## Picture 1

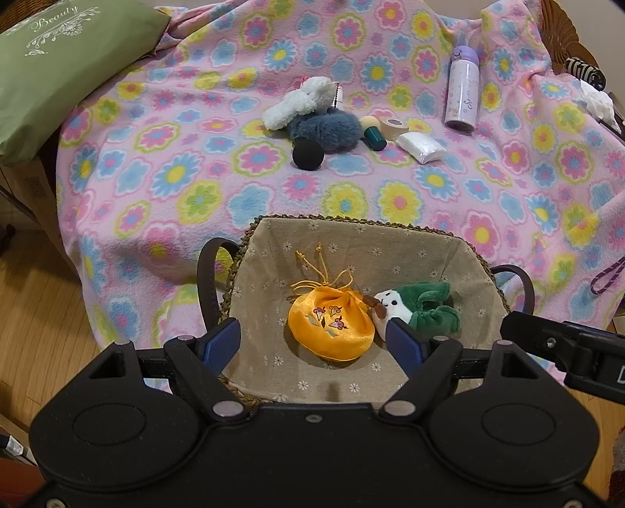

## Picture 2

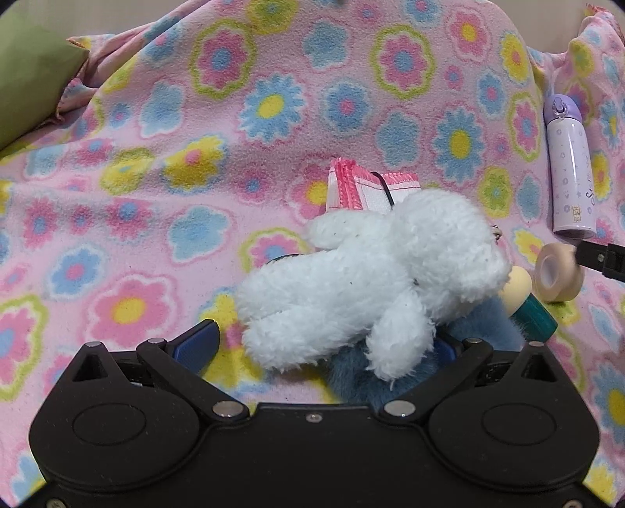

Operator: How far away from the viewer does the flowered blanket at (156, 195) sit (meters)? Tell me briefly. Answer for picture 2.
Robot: 0.21m or so.
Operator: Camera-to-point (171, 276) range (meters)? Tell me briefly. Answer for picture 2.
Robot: I'd estimate 0.17m.
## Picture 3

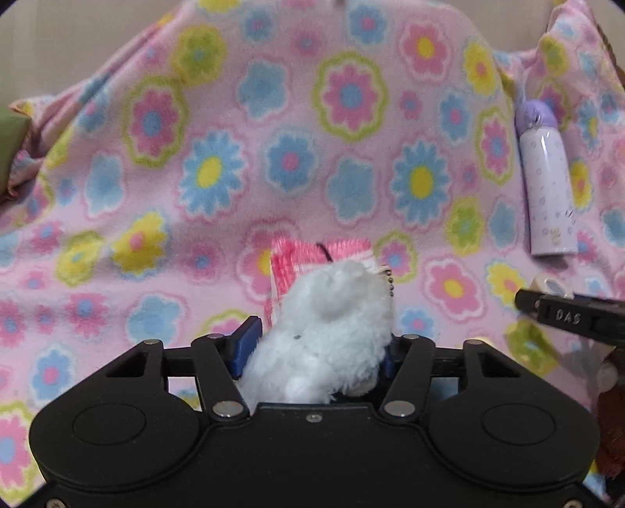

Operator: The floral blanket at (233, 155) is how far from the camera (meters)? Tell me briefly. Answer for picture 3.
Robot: 0.23m from the camera.
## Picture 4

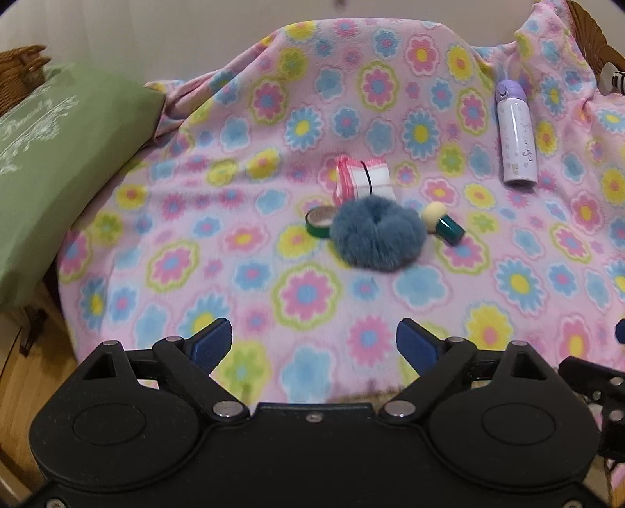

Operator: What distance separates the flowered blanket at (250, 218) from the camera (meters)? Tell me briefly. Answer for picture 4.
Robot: I'd estimate 0.39m.
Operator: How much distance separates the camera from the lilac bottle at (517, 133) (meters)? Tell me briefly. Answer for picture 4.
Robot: I'd say 0.36m.
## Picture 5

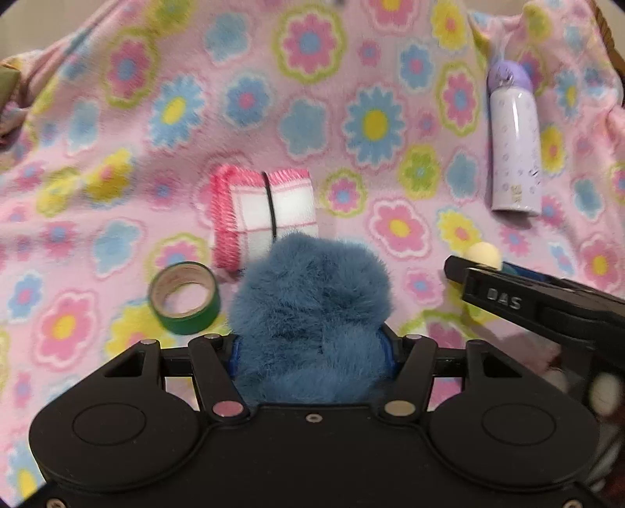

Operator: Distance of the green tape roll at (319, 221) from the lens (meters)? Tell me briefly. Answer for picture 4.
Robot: It's 0.35m away.
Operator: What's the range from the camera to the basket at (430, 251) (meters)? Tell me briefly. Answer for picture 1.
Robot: 0.29m or so.
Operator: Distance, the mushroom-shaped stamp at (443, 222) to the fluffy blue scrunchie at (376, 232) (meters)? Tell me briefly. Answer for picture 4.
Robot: Somewhere around 0.09m.
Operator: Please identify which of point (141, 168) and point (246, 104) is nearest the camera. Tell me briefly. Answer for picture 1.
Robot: Point (141, 168) is the nearer one.
